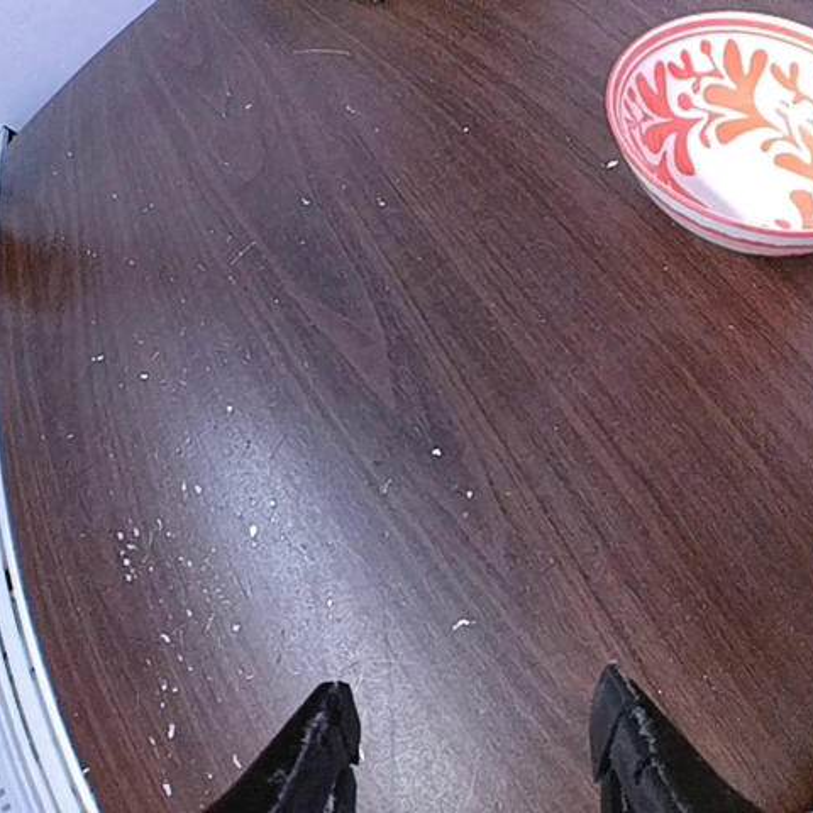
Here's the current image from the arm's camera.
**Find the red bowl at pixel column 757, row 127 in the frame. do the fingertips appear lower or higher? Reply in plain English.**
The fingertips are lower in the frame.

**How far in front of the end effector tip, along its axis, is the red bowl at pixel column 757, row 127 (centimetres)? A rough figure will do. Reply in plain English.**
18cm along the approach axis.

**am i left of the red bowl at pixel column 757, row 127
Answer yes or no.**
Yes

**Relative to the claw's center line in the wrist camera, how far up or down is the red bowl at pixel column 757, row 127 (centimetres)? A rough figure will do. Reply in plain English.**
I'd say 11cm up.

